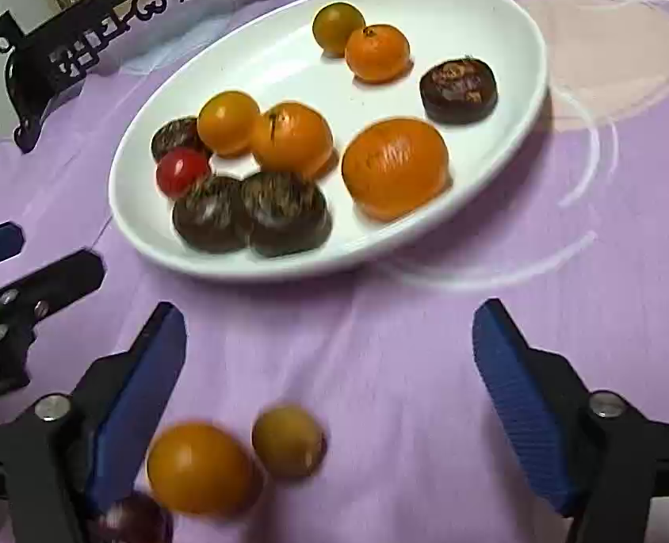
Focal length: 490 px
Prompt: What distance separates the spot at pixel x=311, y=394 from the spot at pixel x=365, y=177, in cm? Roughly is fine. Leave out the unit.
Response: 9

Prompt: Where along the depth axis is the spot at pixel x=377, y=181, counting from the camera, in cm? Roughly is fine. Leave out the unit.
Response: 19

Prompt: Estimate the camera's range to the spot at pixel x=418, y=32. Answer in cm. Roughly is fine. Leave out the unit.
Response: 29

